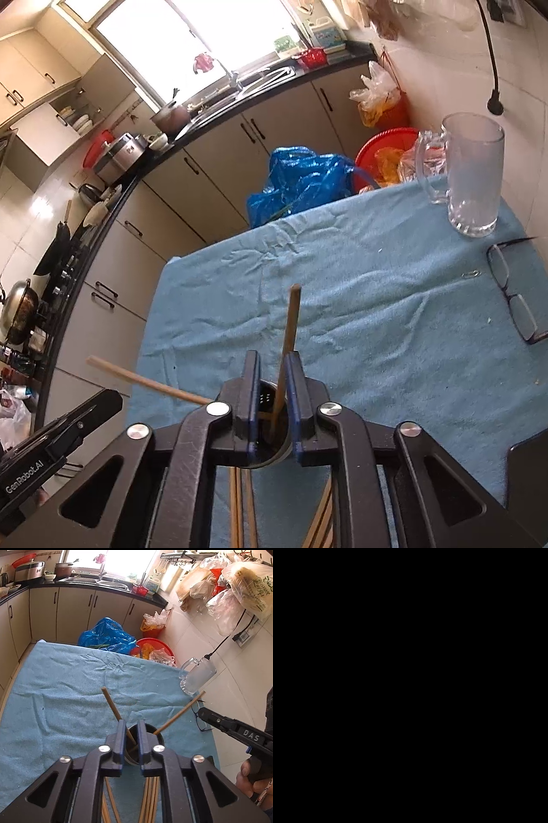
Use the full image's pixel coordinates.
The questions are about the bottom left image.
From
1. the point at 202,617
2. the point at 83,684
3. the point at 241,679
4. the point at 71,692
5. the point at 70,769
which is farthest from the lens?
the point at 202,617

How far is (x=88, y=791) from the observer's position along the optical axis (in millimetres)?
38

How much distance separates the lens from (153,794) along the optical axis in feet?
0.75

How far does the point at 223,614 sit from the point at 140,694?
57.2cm

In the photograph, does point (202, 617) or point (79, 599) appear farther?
point (79, 599)

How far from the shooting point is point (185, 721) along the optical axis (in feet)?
1.36

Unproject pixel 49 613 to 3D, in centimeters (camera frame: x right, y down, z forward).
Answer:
(-88.4, -76.3, 95.0)

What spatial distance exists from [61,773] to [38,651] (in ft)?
1.49

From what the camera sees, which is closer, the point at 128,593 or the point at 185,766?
the point at 185,766

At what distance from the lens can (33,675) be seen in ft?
0.94

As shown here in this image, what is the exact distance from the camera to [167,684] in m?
0.49

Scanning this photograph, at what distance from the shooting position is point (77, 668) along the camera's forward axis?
0.37 meters

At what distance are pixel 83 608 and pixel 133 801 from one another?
1.41 metres

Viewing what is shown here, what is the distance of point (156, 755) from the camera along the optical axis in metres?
0.07

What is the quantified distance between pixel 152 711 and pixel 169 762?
32.7cm

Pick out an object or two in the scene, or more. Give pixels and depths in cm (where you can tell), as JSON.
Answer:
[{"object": "dark holder cup", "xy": [134, 752]}, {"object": "bench", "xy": [70, 684], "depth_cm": 32.7}]

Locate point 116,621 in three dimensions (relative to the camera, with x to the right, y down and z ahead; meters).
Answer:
(-0.201, -0.681, 1.214)

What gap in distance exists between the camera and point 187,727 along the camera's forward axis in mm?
403
